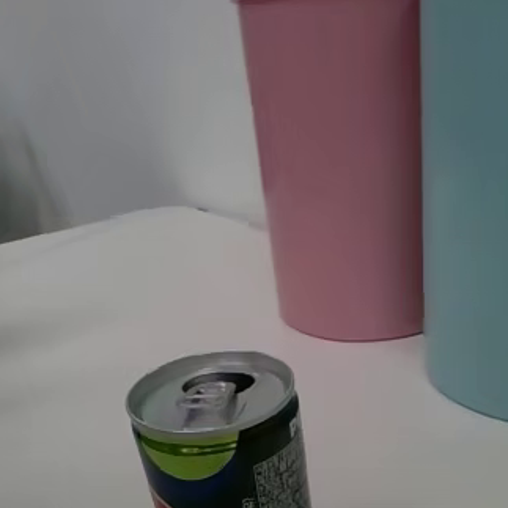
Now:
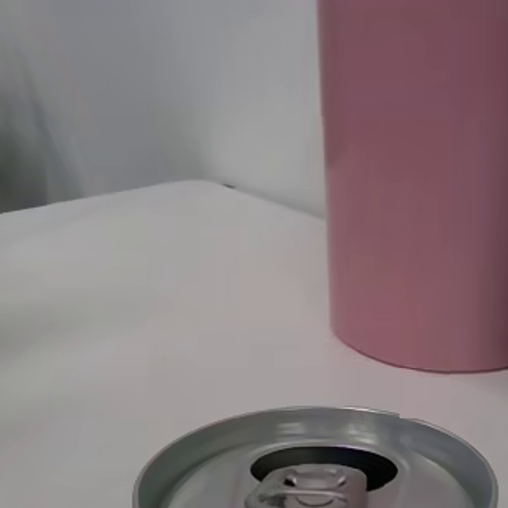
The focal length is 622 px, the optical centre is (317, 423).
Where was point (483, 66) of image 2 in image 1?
[361, 114]
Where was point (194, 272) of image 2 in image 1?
[171, 281]
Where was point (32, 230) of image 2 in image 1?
[33, 254]
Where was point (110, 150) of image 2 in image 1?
[97, 182]
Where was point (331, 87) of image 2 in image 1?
[260, 131]
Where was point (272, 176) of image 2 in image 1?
[238, 199]
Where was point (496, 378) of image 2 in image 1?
[401, 343]
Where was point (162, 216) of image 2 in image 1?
[144, 237]
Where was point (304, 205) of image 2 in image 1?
[265, 222]
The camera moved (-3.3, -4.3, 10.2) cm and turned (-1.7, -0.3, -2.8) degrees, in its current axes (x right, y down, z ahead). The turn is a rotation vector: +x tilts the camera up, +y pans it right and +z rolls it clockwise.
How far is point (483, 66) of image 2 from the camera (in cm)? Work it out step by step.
In image 1: (361, 114)
Lens distortion: too large to triangulate
Depth ≈ 26.3 cm
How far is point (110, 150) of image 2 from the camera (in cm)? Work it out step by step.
In image 1: (97, 182)
Lens distortion: small
Corrected for the turn = (97, 182) rotated by (1.7, 0.3, 2.8) degrees = (111, 150)
Disparity in x = 111 - 110 = 1 px, too small to triangulate
Depth ≈ 101.5 cm
